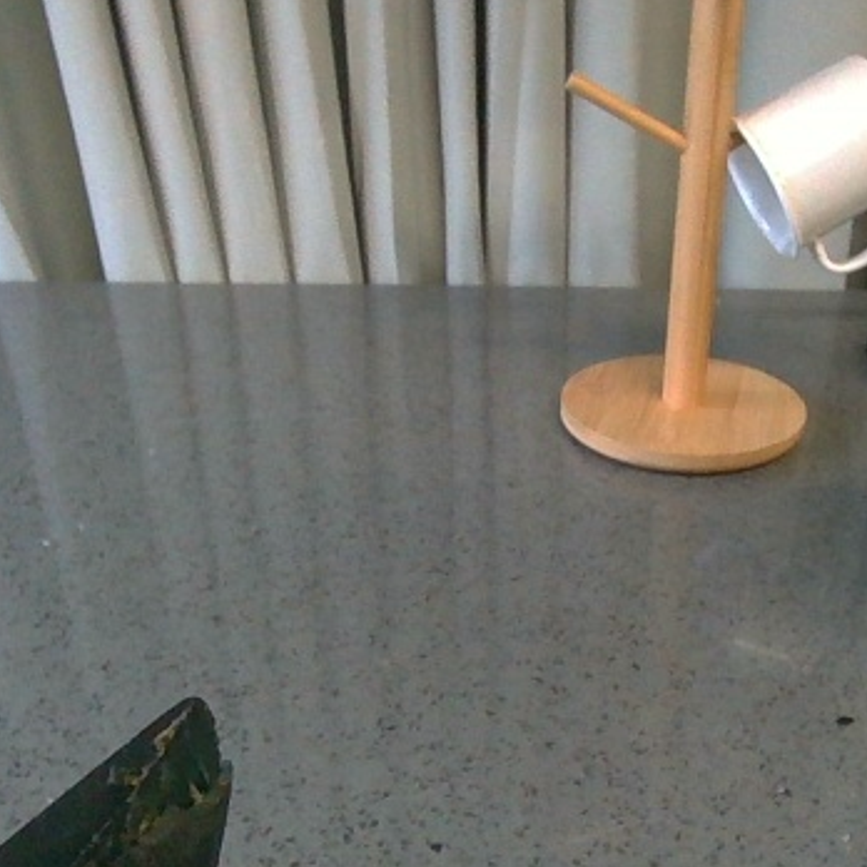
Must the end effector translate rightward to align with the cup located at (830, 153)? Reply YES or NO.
YES

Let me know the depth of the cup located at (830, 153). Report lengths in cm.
44.1

